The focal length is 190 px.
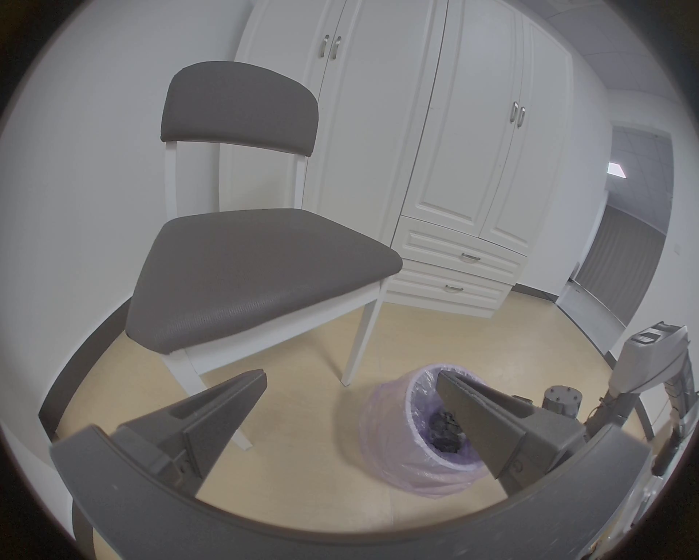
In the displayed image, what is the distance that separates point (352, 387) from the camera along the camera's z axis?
0.540m

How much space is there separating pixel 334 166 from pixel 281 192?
0.236 metres

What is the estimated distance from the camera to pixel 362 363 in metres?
0.631

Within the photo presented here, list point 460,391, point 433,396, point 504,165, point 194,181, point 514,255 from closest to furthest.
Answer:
point 460,391 → point 433,396 → point 504,165 → point 194,181 → point 514,255

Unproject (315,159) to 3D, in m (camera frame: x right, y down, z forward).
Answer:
(-0.128, -0.457, 0.632)

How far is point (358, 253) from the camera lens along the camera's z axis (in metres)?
0.292

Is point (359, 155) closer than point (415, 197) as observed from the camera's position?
Yes

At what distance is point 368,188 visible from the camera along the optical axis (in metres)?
0.686

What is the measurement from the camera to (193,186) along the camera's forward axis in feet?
2.352

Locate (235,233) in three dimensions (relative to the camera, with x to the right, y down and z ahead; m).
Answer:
(-0.184, -0.077, 0.273)

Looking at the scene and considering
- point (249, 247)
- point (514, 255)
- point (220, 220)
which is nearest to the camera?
point (249, 247)

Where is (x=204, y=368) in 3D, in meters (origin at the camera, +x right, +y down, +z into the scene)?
(-0.158, 0.096, 0.162)

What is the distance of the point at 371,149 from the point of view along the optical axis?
0.610m

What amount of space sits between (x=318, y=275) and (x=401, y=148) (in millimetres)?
662

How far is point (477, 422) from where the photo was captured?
53mm

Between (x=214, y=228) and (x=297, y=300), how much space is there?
0.234 metres

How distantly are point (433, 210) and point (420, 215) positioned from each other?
0.199 feet

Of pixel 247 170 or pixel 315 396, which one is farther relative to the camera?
pixel 247 170

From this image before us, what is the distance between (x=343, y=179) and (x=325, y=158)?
4.17 inches

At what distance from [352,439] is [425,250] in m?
0.755

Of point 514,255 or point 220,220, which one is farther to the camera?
point 514,255

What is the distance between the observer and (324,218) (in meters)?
0.448

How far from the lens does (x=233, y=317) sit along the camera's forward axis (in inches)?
5.57
